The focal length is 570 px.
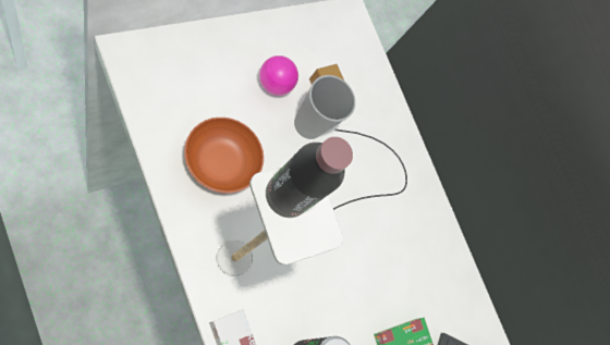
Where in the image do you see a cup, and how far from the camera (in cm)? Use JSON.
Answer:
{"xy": [328, 102], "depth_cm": 97.2}

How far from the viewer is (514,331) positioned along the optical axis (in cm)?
137.9

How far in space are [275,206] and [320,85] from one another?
0.389 meters

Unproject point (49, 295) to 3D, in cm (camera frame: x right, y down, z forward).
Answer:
(-71.3, 34.4, 159.6)

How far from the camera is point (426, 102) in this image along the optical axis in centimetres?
145.3

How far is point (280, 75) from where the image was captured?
938 millimetres

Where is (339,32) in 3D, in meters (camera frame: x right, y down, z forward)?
(0.065, -0.265, 1.085)

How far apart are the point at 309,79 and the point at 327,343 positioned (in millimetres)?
480

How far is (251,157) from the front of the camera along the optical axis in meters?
0.930

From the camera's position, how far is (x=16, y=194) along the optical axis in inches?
64.95

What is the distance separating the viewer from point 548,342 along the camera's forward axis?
1.286 metres

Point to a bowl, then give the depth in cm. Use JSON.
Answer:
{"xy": [223, 155], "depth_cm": 92.5}

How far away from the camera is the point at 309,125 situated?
36.84 inches

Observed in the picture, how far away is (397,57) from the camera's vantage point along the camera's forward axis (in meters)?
1.512
